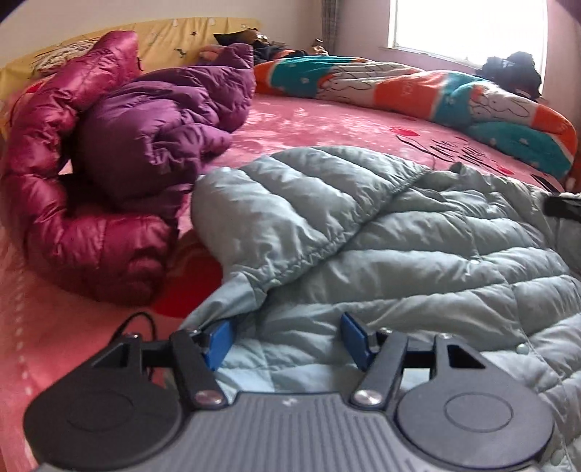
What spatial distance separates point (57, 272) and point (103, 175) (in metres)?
0.10

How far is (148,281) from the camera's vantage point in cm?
18.6

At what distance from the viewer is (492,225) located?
213 millimetres

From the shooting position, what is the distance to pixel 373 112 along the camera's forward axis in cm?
74.2

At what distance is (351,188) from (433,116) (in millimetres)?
802

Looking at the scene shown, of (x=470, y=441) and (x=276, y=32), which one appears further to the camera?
(x=276, y=32)

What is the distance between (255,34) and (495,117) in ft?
4.50

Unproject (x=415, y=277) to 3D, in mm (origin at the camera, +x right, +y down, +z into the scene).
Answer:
(83, 16, 165)

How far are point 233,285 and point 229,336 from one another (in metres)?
0.03

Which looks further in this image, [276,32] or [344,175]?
[276,32]

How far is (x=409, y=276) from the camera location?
165mm

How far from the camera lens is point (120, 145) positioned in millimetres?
186

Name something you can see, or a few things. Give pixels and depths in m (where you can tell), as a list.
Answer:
- pink bedspread (326,127): 0.540 m
- bright window (464,28)

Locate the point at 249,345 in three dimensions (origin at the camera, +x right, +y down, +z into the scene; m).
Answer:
(-0.022, 0.050, 0.142)

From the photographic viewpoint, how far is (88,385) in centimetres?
5.3

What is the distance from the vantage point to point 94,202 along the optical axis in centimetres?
18.8

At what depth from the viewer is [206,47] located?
49.54 inches

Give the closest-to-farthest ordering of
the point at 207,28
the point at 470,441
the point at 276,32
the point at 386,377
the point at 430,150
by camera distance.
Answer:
the point at 470,441
the point at 386,377
the point at 430,150
the point at 207,28
the point at 276,32
